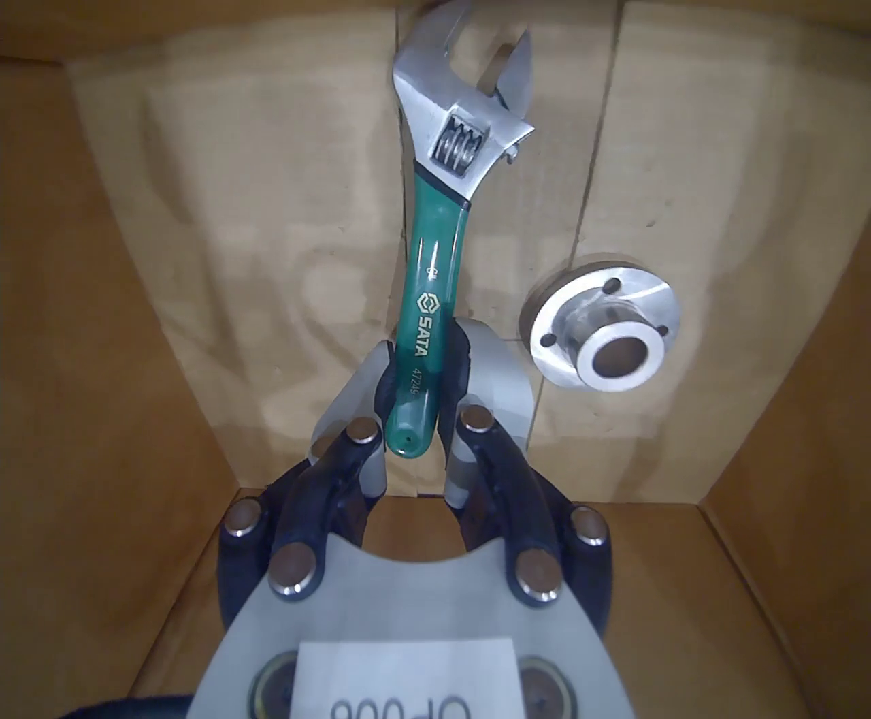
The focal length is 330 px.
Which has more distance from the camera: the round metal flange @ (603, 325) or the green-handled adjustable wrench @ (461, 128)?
the round metal flange
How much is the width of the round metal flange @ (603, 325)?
6.3 centimeters
